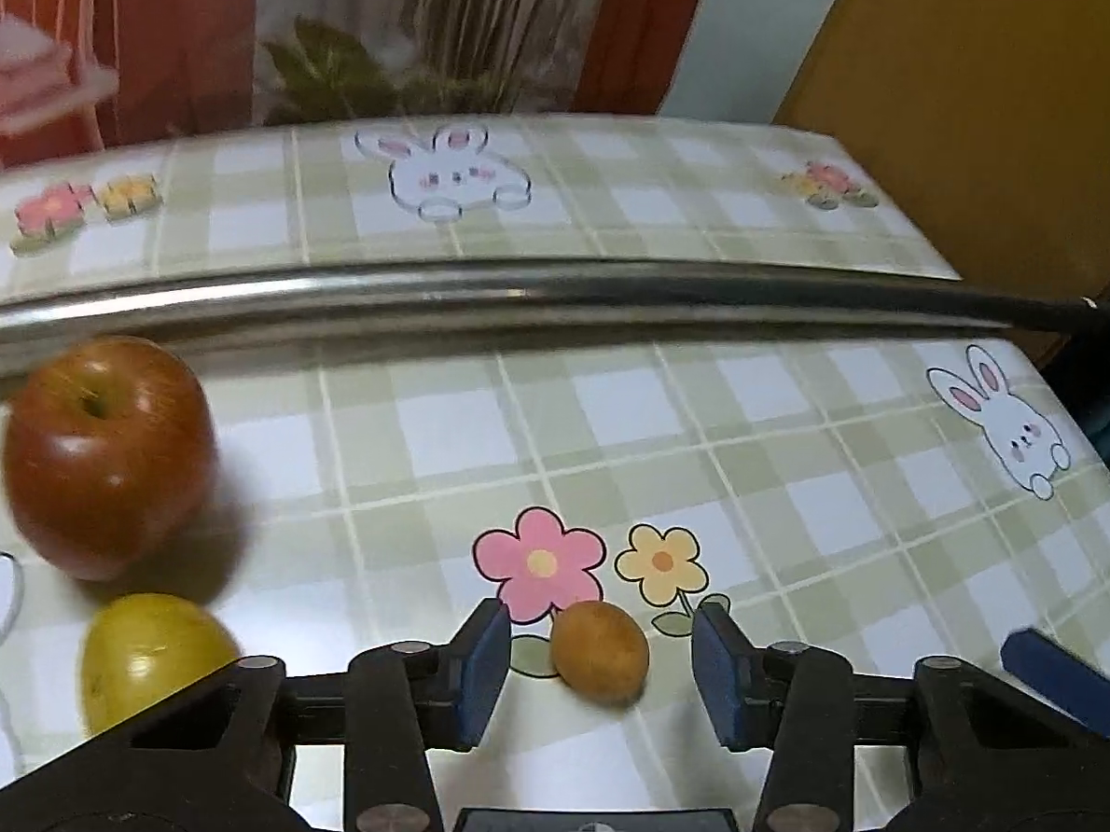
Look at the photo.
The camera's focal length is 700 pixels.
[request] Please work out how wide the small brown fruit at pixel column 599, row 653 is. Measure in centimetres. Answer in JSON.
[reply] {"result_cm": 2.7}
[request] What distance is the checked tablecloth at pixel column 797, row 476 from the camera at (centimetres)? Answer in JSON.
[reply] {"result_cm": 26.5}
